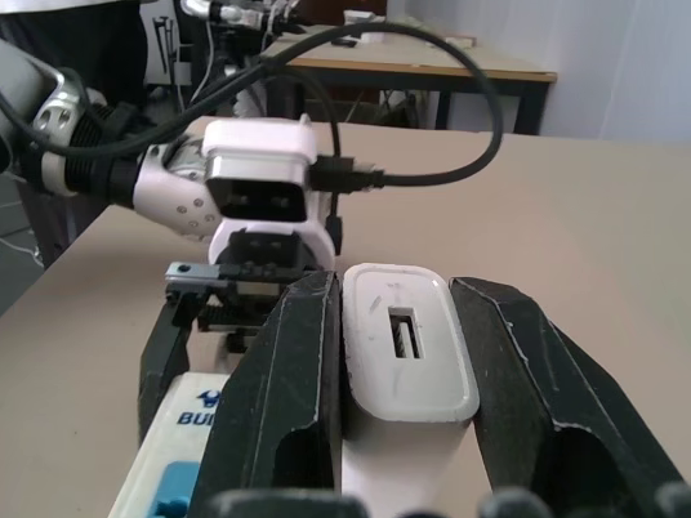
depth gap the spot at [8, 76] vs the spot at [378, 358] - 18.0 centimetres
camera-to-white charger seen at [405, 358] distance - 8.6 centimetres
the spot at [471, 304] observed depth - 8.9 centimetres
